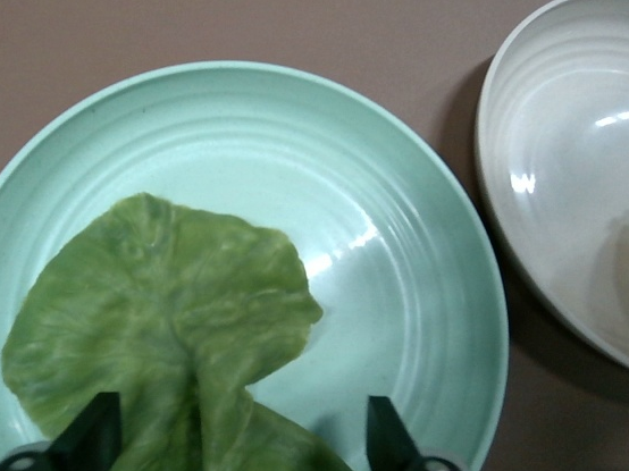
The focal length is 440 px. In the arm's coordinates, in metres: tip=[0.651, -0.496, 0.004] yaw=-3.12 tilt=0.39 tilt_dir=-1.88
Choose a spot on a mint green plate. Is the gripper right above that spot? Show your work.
Mint green plate: at (274, 145)
Spot straight below the gripper: (243, 418)
Gap right in the image ≈ 0.013 m
Gap up in the image ≈ 0.115 m
Image right, in the arm's axes = (cos(yaw), sin(yaw)) = (cos(-3.12), sin(-3.12)) = (-1.000, -0.022)
Image up, in the arm's axes = (-sin(yaw), cos(yaw)) = (0.022, -1.000)
Move = gap right · image right + gap up · image up = 0.013 · (-1.000, -0.022) + 0.115 · (0.022, -1.000) = (-0.010, -0.115) m
Target = tip + move = (0.651, -0.496) + (-0.010, -0.115) = (0.641, -0.611) m
Distance to move = √((-0.010)² + (-0.115)²) = 0.115 m
Lined up (within 0.02 m)? 0.115 ≥ 0.02, so no
